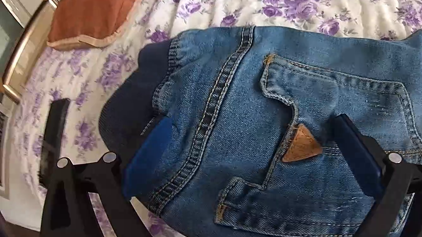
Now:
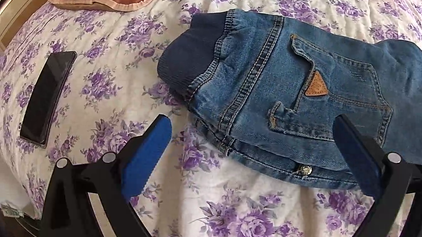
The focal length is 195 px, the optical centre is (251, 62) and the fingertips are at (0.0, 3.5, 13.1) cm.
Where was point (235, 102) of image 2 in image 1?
[179, 174]
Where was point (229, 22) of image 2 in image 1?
[173, 55]
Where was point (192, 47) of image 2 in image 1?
[135, 98]
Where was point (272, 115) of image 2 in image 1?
[221, 201]
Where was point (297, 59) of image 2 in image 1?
[271, 103]
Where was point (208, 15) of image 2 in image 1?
[156, 47]
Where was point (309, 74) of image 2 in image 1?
[288, 131]
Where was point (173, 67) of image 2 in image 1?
[115, 129]
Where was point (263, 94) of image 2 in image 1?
[216, 165]
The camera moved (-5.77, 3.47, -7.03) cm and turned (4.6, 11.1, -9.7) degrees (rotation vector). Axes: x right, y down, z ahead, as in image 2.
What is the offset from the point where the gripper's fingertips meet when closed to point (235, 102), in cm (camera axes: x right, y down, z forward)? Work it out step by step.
Same point in image 1: (179, 174)
Lens distortion: too large to triangulate
Estimated depth ≈ 14.3 cm
Right of the camera = (x - centre x) * depth / focal length = (235 - 251) * 14.3 / 195 = -1.2 cm
Down from the camera = (y - centre y) * depth / focal length = (102 - 62) * 14.3 / 195 = 2.9 cm
Offset = (right, down, depth) - fingertips = (-1.2, 2.9, 14.3) - (0.0, 3.5, 13.1) = (-1.2, -0.6, 1.2) cm
Would the fingertips close on that exact spot? maybe
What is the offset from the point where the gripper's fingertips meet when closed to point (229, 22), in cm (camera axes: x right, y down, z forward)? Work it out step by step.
Same point in image 1: (173, 55)
Lens distortion: small
Corrected for the turn = (173, 55) rotated by (-4.6, -11.1, 9.7) degrees = (127, 53)
Disparity in x = 127 - 229 = -102 px
Pixels from centre = 127 - 251 = -124 px
Depth = (focal length * move right - pixels from centre * move ahead) / disparity = (195 * (-5.77) - (-124) * (-7.03)) / (-102) = (-1125.15 - 871.72) / (-102) = -1996.87 / (-102) = 19.6 cm
Right of the camera = (x - centre x) * depth / focal length = (229 - 251) * 19.6 / 195 = -2.2 cm
Down from the camera = (y - centre y) * depth / focal length = (22 - 62) * 19.6 / 195 = -4.0 cm
Offset = (right, down, depth) - fingertips = (-2.2, -4.0, 19.6) - (0.0, 3.5, 13.1) = (-2.2, -7.5, 6.5) cm
Would the fingertips close on that exact spot? no
